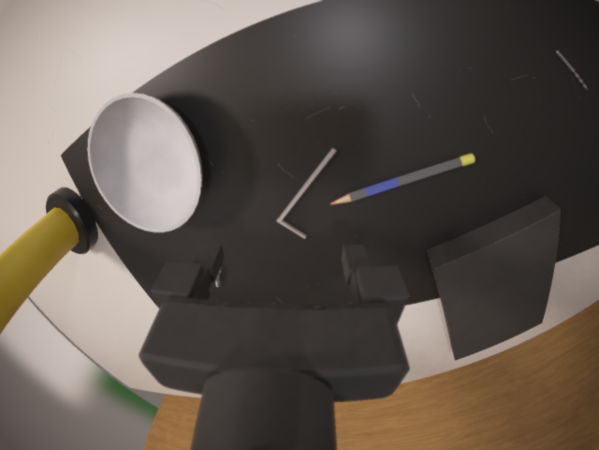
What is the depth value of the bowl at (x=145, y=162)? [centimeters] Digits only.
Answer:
19.8
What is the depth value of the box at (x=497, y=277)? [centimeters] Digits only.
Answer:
19.2
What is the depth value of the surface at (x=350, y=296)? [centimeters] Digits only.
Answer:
25.8
